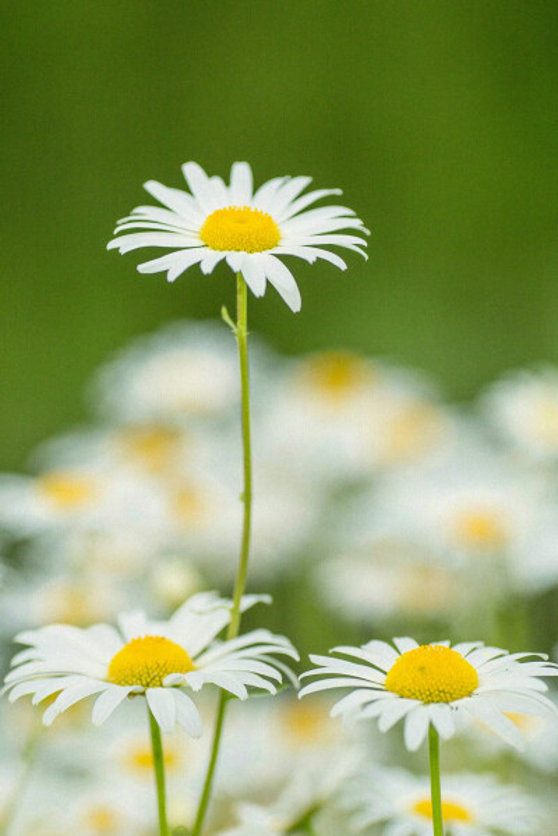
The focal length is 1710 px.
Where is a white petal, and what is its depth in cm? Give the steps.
Pixel: (173, 262)
Edges: (138, 272), (207, 251)
Size in the image = sqrt((207 - 138)^2 + (272 - 251)^2) = 72 px
Physical size ≈ 1.5 cm
Distance = focal length * physical size / size in the image = 1710 * 1.5 / 72 = 35.6 cm
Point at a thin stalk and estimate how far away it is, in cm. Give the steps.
Pixel: (247, 528)
Edges: (197, 833), (239, 273)
Size in the image = sqrt((239 - 197)^2 + (833 - 273)^2) = 562 px
Physical size ≈ 12.0 cm
Distance = focal length * physical size / size in the image = 1710 * 12.0 / 562 = 36.5 cm
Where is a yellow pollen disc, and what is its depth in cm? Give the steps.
Pixel: (431, 675)
Edges: (388, 675), (477, 676)
Size in the image = sqrt((477 - 388)^2 + (676 - 675)^2) = 89 px
Physical size ≈ 1.8 cm
Distance = focal length * physical size / size in the image = 1710 * 1.8 / 89 = 34.6 cm
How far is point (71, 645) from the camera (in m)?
0.38
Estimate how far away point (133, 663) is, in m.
0.36
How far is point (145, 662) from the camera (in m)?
0.36
